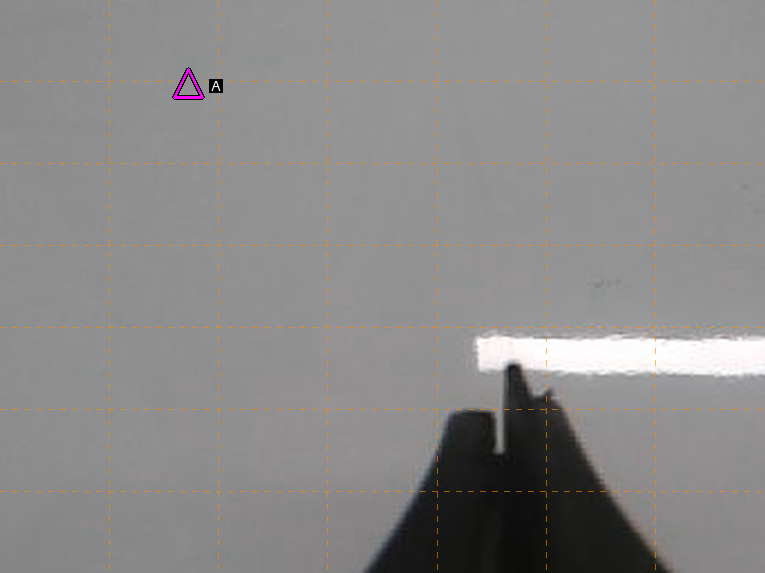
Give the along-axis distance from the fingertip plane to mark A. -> 24.7 centimetres along the approach axis.
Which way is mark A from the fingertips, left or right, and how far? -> It's 10.0 centimetres left.
